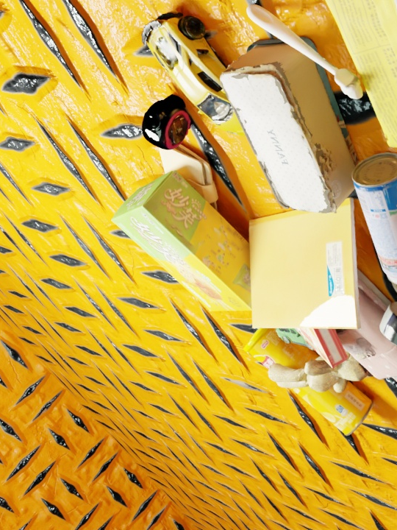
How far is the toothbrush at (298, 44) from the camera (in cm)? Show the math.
Opposite edges: (249, 5), (362, 94)
Real size parallel to the image plane ≈ 12.3 cm
Size in pixels = √((362 - 249)² + (94 - 5)²) = 144 px
Focal length ≈ 670 px
Depth = focal length · real size / size in pixels = 670 · 12.3 / 144 = 57.2 cm
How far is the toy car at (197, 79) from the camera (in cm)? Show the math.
Opposite edges: (151, 21), (241, 132)
Real size parallel to the image plane ≈ 15.1 cm
Size in pixels = √((241 - 151)² + (132 - 21)²) = 143 px
Depth = focal length · real size / size in pixels = 670 · 15.1 / 143 = 70.7 cm
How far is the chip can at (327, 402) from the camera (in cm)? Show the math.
Opposite edges: (255, 331), (362, 421)
Real size parallel to the image plane ≈ 21.9 cm
Size in pixels = √((362 - 255)² + (421 - 331)²) = 140 px
Depth = focal length · real size / size in pixels = 670 · 21.9 / 140 = 104.8 cm
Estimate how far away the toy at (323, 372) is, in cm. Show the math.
Opposite edges: (269, 377), (367, 374)
Real size parallel to the image plane ≈ 14.2 cm
Size in pixels = √((367 - 269)² + (377 - 374)²) = 98 px
Depth = focal length · real size / size in pixels = 670 · 14.2 / 98 = 97.1 cm
